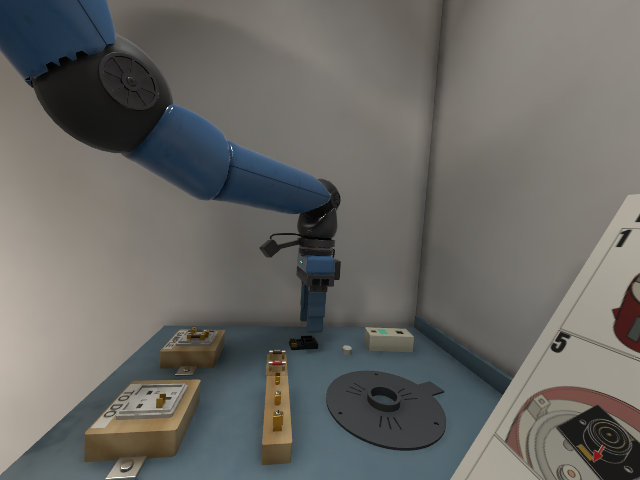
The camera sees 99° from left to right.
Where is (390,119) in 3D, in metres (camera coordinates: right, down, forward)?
(0.162, -0.276, 0.625)

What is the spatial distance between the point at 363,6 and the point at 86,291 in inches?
33.06

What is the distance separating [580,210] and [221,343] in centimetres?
53.7

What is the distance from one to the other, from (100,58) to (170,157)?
8.3 cm

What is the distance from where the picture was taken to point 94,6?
196 mm

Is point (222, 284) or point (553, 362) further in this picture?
point (222, 284)

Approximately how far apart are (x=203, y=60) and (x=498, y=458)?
729 mm

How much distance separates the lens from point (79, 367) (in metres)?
0.558

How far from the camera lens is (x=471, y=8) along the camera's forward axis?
0.531 metres

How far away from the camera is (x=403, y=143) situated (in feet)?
2.079

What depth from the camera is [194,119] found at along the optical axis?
268mm

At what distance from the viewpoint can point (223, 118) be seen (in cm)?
57.0

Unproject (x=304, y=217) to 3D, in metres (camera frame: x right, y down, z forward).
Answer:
(-0.028, -0.041, 0.494)

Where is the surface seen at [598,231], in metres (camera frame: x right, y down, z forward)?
(0.306, -0.009, 0.300)

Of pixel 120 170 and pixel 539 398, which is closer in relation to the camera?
pixel 539 398

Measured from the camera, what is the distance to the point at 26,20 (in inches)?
7.06

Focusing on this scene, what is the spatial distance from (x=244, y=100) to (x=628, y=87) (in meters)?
0.576

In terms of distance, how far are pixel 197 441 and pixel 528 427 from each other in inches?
11.42

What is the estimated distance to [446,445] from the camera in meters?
0.293

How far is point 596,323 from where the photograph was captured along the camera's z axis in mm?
180

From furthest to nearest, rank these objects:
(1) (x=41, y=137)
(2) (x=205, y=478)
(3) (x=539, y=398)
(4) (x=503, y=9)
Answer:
(1) (x=41, y=137) > (4) (x=503, y=9) > (2) (x=205, y=478) > (3) (x=539, y=398)

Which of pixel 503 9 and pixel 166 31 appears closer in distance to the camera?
pixel 503 9

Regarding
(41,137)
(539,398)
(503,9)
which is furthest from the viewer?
(41,137)
